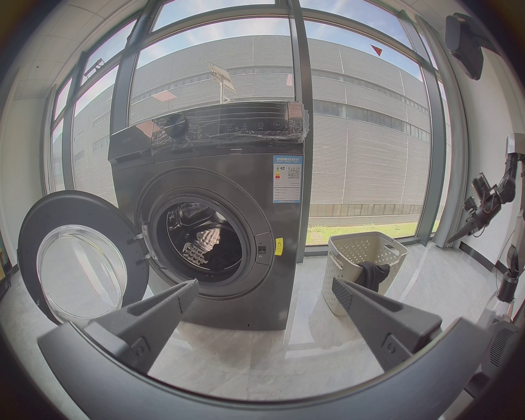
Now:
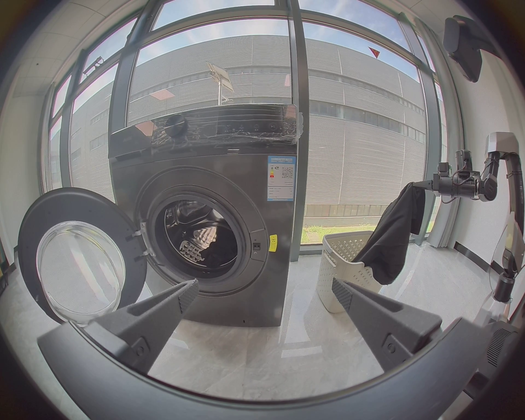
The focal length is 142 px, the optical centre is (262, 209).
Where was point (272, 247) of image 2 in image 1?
[278, 251]
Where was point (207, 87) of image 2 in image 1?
[209, 88]
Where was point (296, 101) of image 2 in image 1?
[299, 100]
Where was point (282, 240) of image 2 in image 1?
[288, 243]
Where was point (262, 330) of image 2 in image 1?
[266, 333]
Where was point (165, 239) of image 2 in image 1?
[167, 241]
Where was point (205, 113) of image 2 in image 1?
[207, 112]
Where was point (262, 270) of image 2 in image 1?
[267, 273]
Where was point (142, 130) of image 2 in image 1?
[143, 130]
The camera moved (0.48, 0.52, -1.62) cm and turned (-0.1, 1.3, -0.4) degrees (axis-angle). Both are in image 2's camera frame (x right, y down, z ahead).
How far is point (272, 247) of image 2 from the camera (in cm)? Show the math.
In image 1: (278, 251)
Lens distortion: small
Corrected for the turn = (278, 251) rotated by (0.1, -1.3, 0.4) degrees = (274, 251)
Parallax in y = 251 - 247 = 4 px, too small to triangulate
Depth by eye ~ 39.5 cm
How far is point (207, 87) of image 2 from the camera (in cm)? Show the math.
In image 1: (209, 88)
Lens distortion: too large to triangulate
Depth by eye ~ 78.3 cm
